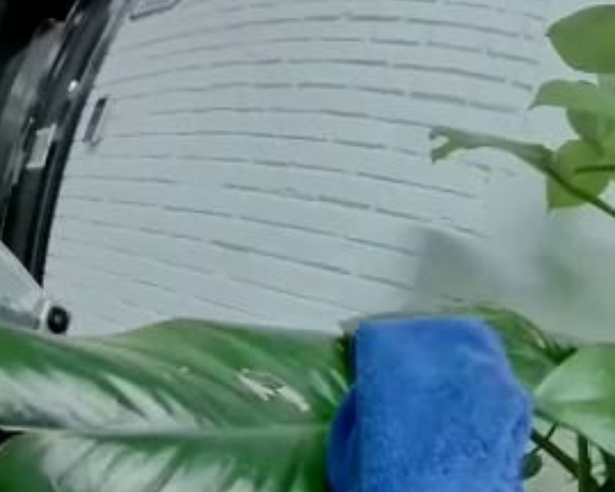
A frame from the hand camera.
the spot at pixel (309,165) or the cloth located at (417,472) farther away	the spot at pixel (309,165)
